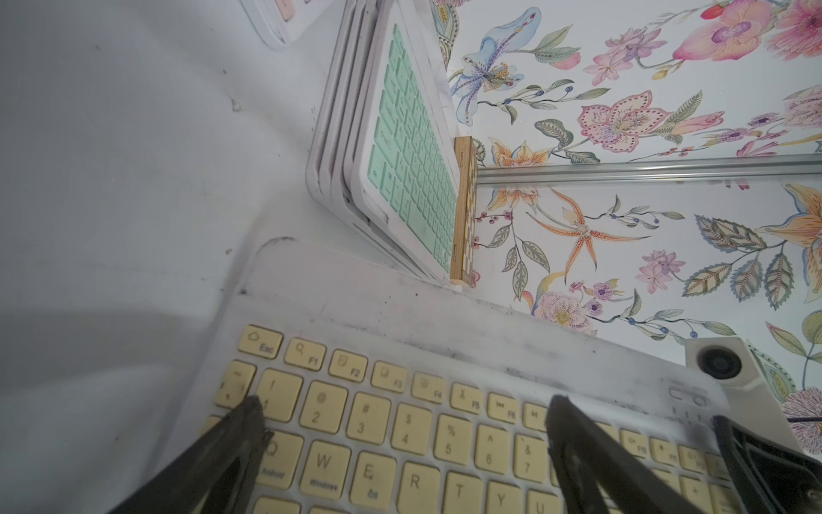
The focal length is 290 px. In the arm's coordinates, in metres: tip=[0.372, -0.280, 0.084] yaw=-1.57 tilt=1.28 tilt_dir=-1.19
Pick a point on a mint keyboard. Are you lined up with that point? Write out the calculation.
Mint keyboard: at (406, 165)
Spot straight below the gripper: (244, 377)
Gap right in the image ≈ 0.114 m
Gap up in the image ≈ 0.095 m
Image right, in the arm's axes = (cos(yaw), sin(yaw)) = (cos(-1.57), sin(-1.57)) = (0.001, -1.000)
Image up, in the arm's axes = (-sin(yaw), cos(yaw)) = (1.000, 0.001)
Move = gap right * image right + gap up * image up = 0.114 * (0.001, -1.000) + 0.095 * (1.000, 0.001) = (0.095, -0.114) m
Goal = tip + move = (0.372, -0.280) + (0.095, -0.114) = (0.467, -0.394) m
Length of the move = sqrt(0.095^2 + (-0.114)^2) = 0.148 m
Lined up (within 0.02 m)? 0.148 >= 0.02, so no
